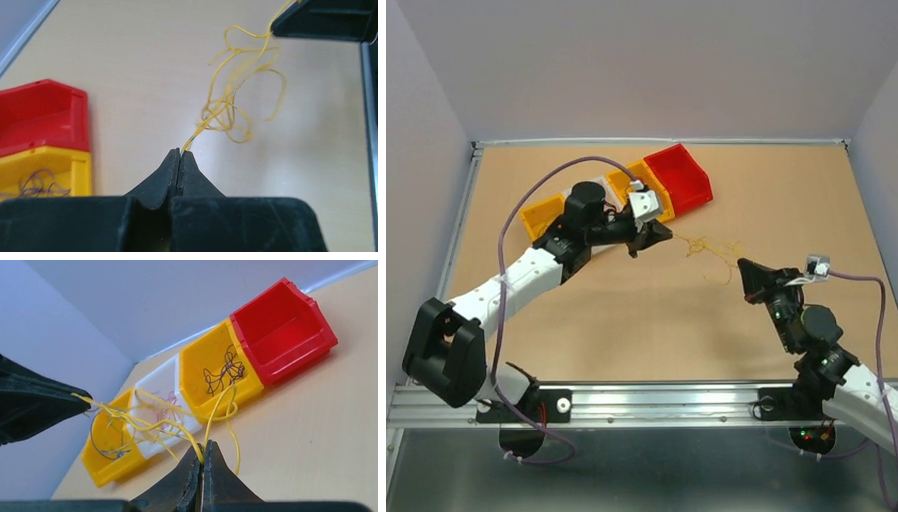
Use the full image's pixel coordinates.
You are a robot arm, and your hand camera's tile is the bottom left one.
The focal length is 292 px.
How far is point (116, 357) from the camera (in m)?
0.972
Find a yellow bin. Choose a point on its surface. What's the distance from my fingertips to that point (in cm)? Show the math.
Where the fingertips would meet: at (205, 450), depth ≈ 14.9 cm
Yellow bin: at (214, 370), depth ≈ 60.0 cm
Ahead = object depth − fingertip depth = 60.0 − 14.9 = 45.1 cm
Right of the fingertips ≈ 0.3 cm
Down from the fingertips ≈ -10.6 cm
Distance = √(ahead² + right² + down²) = √(45.1² + 0.3² + (-10.6)²) = 46.3 cm
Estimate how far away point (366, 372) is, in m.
0.375
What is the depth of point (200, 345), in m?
0.566
